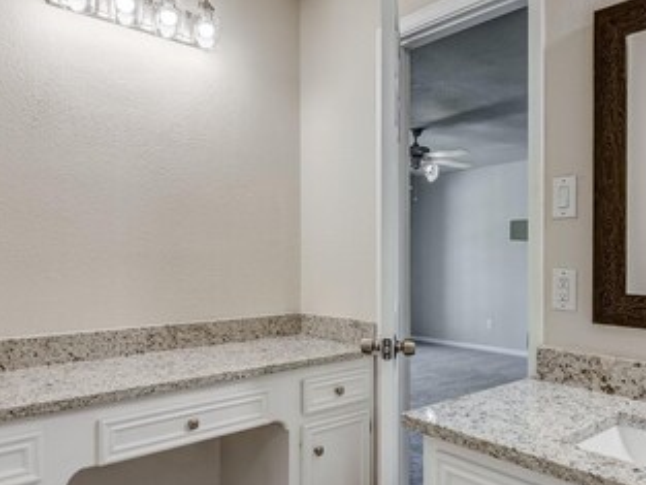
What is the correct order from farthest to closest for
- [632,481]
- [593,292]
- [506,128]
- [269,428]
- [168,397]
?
1. [506,128]
2. [269,428]
3. [168,397]
4. [593,292]
5. [632,481]

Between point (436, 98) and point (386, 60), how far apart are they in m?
2.46

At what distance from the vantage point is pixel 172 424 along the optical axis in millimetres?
1810

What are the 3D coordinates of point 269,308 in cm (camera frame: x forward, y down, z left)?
(255, 29, 22)

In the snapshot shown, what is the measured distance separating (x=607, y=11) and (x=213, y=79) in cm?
152

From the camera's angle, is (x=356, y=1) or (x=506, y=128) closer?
(x=356, y=1)

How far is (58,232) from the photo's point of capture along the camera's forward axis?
205cm

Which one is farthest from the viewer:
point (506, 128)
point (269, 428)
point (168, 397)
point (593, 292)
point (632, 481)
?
point (506, 128)

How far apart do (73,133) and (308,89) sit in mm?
1009

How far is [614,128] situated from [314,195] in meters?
1.39

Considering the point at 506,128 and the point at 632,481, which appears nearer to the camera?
the point at 632,481

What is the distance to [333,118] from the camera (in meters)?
2.46

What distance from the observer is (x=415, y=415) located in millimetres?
1314

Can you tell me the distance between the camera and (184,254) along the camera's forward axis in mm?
2323

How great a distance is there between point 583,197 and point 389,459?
959mm

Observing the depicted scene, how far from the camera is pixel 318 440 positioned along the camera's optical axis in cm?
211

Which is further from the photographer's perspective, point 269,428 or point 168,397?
point 269,428

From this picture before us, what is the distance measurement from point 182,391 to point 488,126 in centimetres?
384

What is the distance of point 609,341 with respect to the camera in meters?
1.47

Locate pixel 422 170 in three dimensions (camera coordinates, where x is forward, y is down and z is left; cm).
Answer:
(578, -75, -106)

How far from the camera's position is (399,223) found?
1773mm

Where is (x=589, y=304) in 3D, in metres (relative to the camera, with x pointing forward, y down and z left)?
(1.51, 0.17, -0.75)

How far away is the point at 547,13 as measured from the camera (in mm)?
1616
